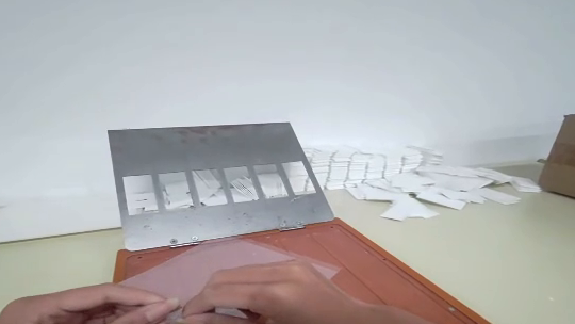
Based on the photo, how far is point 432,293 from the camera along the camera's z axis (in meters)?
0.309

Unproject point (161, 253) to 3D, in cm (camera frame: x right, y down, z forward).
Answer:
(-15.4, 14.8, 38.8)

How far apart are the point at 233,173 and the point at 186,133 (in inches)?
6.34

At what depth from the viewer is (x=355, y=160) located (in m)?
0.677

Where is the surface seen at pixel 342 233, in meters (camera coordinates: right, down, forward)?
(0.074, 0.130, 0.444)

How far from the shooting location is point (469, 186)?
2.160 ft

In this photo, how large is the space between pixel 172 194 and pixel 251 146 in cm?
22.4

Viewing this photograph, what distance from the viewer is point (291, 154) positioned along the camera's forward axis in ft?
1.771

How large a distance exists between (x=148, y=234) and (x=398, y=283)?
301 millimetres

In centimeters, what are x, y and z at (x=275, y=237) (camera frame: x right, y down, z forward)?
(-1.6, 13.4, 43.1)

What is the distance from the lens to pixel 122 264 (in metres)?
0.358

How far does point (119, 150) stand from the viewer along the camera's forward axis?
18.68 inches

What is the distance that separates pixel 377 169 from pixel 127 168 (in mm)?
471

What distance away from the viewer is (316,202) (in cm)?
49.1

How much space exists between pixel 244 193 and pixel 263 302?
41.2cm

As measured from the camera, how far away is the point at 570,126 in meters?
0.613

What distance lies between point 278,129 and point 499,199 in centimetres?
42.2

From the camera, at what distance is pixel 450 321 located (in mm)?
269
